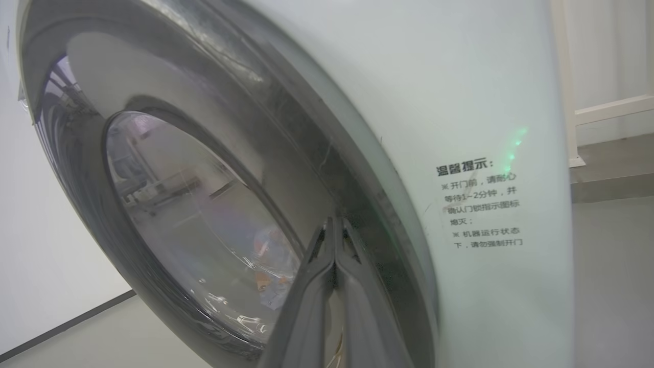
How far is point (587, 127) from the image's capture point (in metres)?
0.639

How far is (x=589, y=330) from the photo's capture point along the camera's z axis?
40.1cm

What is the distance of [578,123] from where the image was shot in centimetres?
63.6

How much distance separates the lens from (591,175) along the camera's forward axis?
0.634m

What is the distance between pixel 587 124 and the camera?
2.064 feet

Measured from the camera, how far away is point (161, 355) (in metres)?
0.755

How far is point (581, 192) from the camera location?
0.629 m

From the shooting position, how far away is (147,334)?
2.884 feet

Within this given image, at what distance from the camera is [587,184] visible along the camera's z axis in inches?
24.49
